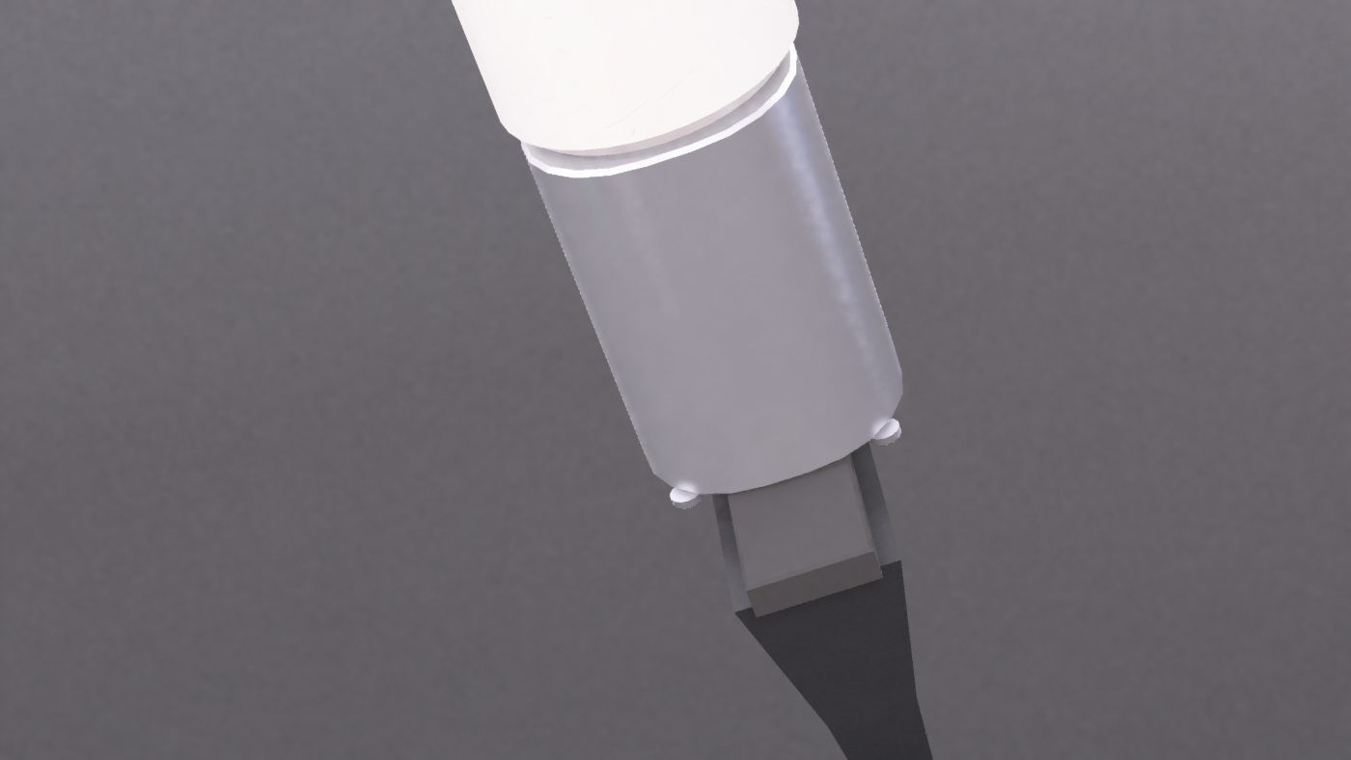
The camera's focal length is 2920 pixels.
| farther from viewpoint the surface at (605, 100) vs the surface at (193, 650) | The surface at (193, 650) |
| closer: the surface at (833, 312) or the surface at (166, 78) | The surface at (833, 312) |
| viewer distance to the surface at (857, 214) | 57in |
